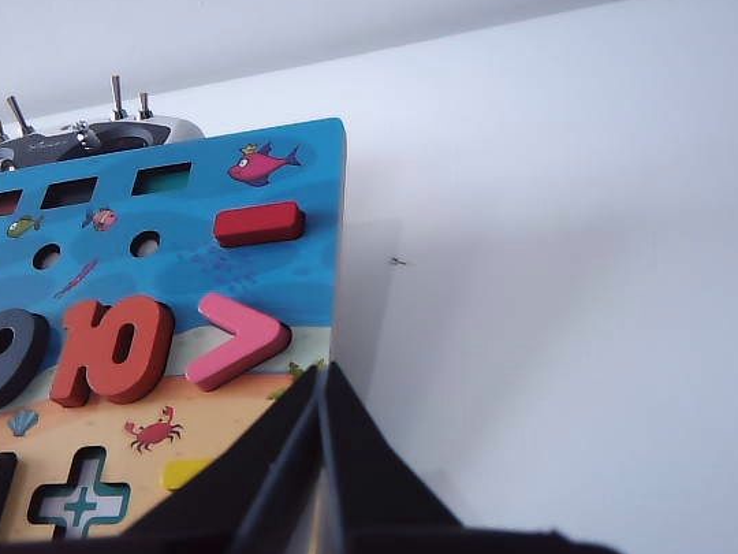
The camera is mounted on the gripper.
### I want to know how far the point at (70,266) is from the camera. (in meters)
0.249 meters

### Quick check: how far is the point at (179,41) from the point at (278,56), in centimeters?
9.0 centimeters

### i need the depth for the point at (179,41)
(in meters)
0.565 meters

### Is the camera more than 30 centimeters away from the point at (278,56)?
Yep

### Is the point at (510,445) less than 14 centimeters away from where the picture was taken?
Nope

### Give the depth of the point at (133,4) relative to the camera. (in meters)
0.545 meters

